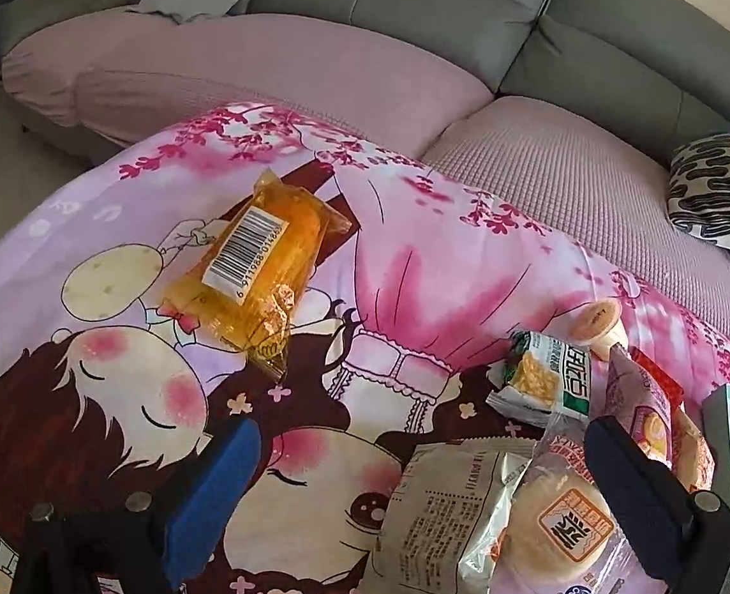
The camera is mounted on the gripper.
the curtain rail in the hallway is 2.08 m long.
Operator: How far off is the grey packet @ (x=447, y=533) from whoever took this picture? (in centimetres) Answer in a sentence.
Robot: Seen from the camera, the grey packet @ (x=447, y=533) lies at a depth of 12.8cm.
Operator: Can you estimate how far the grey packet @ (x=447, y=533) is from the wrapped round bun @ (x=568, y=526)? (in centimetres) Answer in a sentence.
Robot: The real-world distance between the wrapped round bun @ (x=568, y=526) and the grey packet @ (x=447, y=533) is approximately 5.6cm.
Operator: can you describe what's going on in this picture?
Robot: a gripper with dark blue fingers is reaching over a cartoon-print cloth with packaged snacks on it. most of the snacks are bunched up on the right, while an orange-yellow packet sits apart from them. behind it all is a grey sofa with pinkish covers on the seats.
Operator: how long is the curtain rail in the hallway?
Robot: the curtain rail in the hallway is 2.08 m long.
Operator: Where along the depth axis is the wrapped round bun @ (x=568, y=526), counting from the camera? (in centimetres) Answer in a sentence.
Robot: By my estimate, the wrapped round bun @ (x=568, y=526) is 13.0cm from the camera.
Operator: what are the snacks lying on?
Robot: they're on a pink and purple cloth printed with cartoon characters and blossoms.
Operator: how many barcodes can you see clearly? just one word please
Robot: one
